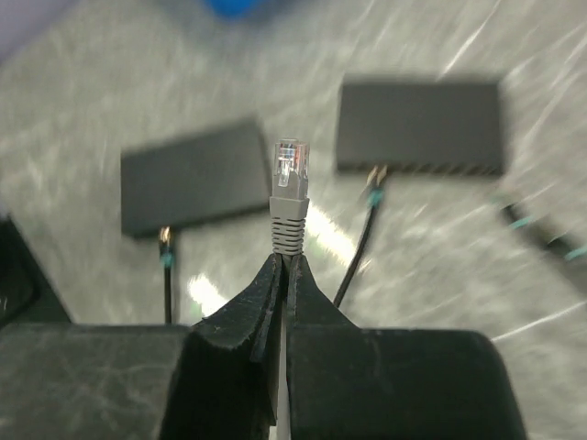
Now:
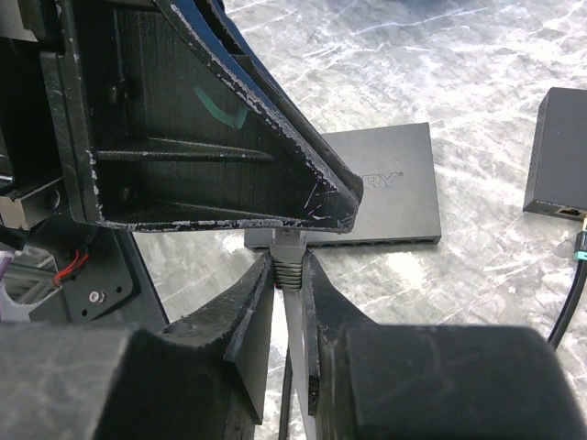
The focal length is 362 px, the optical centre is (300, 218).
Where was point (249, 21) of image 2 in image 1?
[116, 48]
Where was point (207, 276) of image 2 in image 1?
[99, 270]
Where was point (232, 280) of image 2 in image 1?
[119, 267]
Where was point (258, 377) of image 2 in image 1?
on the gripper
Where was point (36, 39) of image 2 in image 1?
out of view
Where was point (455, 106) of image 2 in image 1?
[283, 98]
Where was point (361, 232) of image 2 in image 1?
[211, 207]
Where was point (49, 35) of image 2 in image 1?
out of view
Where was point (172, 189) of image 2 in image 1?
out of view
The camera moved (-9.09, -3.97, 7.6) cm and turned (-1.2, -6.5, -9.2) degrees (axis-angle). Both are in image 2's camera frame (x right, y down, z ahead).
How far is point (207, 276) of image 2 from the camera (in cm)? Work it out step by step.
Match in image 1: (99, 270)
Lens distortion: small
With the camera's turn undone = (99, 270) rotated by (1.2, 6.5, 9.2) degrees = (145, 232)
Parallax in x = 145 - 207 = -62 px
Pixels from centre = 145 - 300 = -155 px
Depth = (focal length * move right - pixels from centre * move ahead) / parallax = (362 * (-9.09) - (-155) * 7.6) / (-62) = (-3290.58 - (-1178)) / (-62) = -2112.58 / (-62) = 34.1 cm
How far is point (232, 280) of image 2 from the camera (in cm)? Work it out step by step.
Match in image 1: (119, 267)
Lens distortion: small
With the camera's turn undone = (119, 267) rotated by (1.2, 6.5, 9.2) degrees = (163, 232)
Parallax in x = 163 - 232 = -69 px
Pixels from centre = 163 - 300 = -137 px
Depth = (focal length * move right - pixels from centre * move ahead) / parallax = (362 * (-9.09) - (-137) * 7.6) / (-69) = (-3290.58 - (-1041.2)) / (-69) = -2249.38 / (-69) = 32.6 cm
